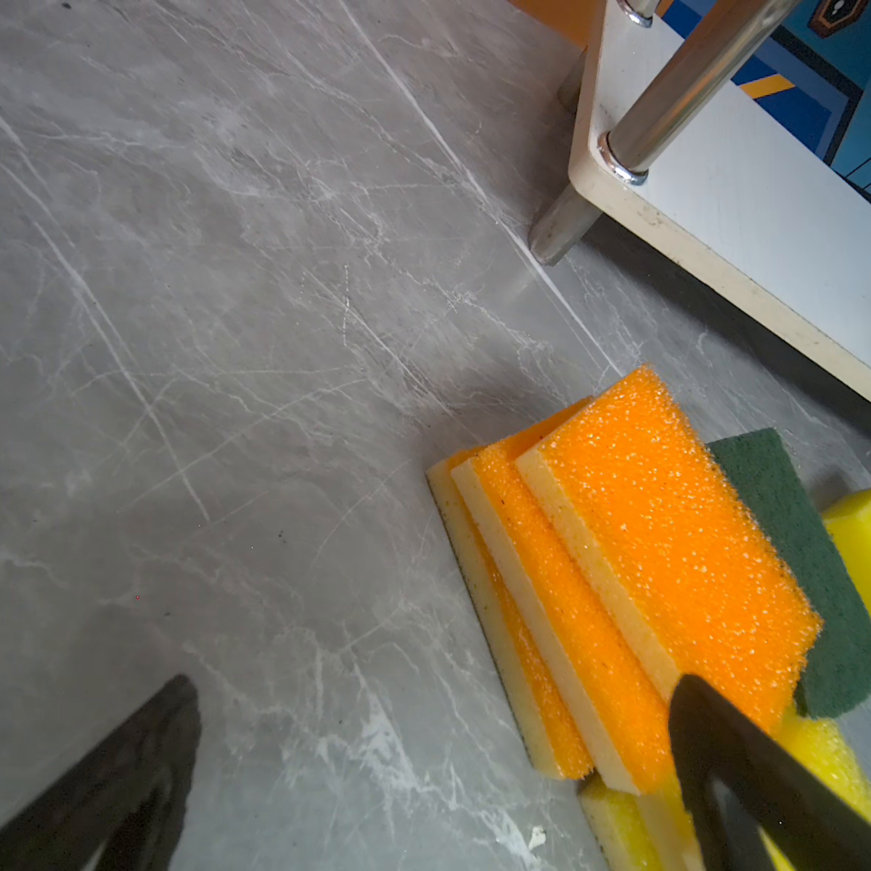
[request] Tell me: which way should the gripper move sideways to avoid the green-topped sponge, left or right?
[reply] left
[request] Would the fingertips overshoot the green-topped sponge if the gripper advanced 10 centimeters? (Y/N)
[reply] Y
